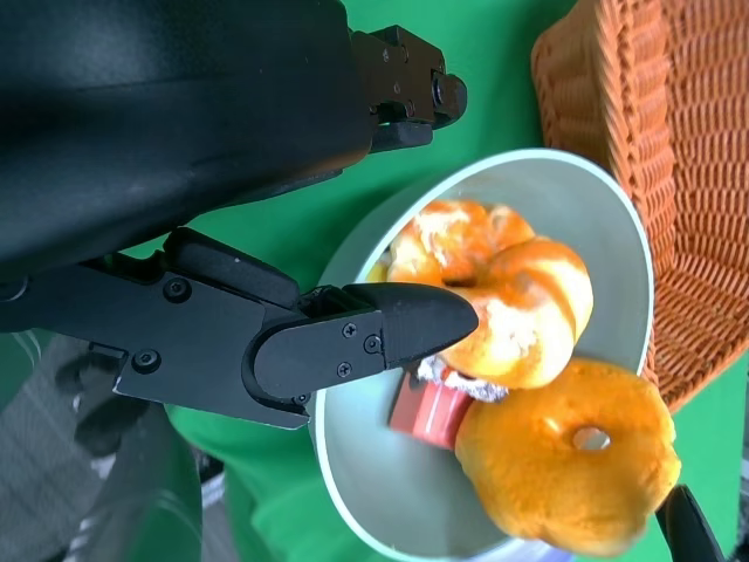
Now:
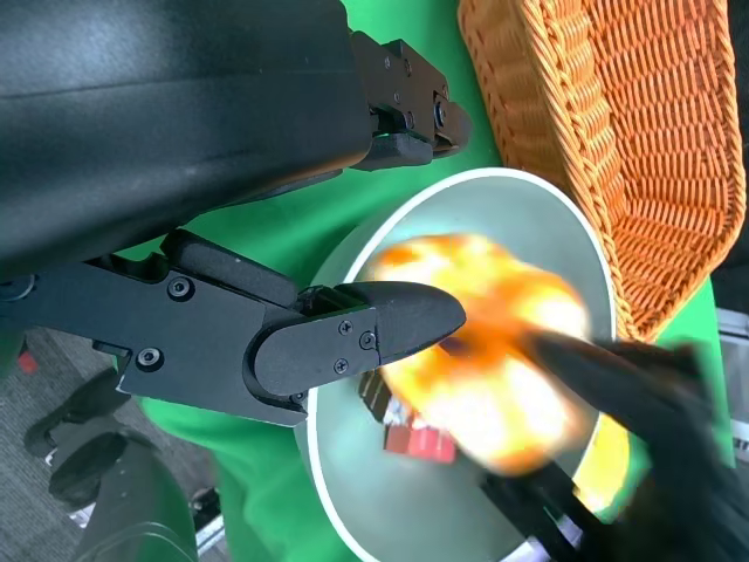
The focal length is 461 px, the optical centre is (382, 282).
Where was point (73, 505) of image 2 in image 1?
[94, 454]
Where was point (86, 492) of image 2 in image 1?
[107, 445]
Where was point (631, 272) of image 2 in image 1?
[666, 332]
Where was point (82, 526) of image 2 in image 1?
[101, 476]
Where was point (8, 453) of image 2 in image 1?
[40, 386]
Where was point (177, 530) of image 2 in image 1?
[185, 499]
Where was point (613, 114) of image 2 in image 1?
[678, 164]
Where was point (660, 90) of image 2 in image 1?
[733, 149]
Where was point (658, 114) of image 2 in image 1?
[726, 173]
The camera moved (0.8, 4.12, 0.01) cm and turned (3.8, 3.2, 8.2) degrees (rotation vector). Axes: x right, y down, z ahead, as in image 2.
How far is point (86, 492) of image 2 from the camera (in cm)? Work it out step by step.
In image 1: (107, 445)
Lens distortion: small
With the camera's turn undone = (107, 445) rotated by (-3.8, -3.2, -8.2) degrees = (92, 529)
Shift in y = 529 − 492 = 37 px
Pixels from centre = 529 − 282 = 247 px
Depth = (focal length × move down − pixels from centre × move ahead) / shift = (461 × 4.12 − 247 × 0.01) / 37 = (1899.32 − 2.47) / 37 = 1896.85 / 37 = 51.3 cm
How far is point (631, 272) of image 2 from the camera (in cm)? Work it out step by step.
In image 1: (666, 332)
Lens distortion: small
With the camera's turn undone = (666, 332) rotated by (-3.8, -3.2, -8.2) degrees = (640, 323)
Shift in y = 323 − 272 = 51 px
Pixels from centre = 323 − 282 = 41 px
Depth = (focal length × move down − pixels from centre × move ahead) / shift = (461 × 4.12 − 41 × 0.01) / 51 = (1899.32 − 0.41) / 51 = 1898.91 / 51 = 37.2 cm
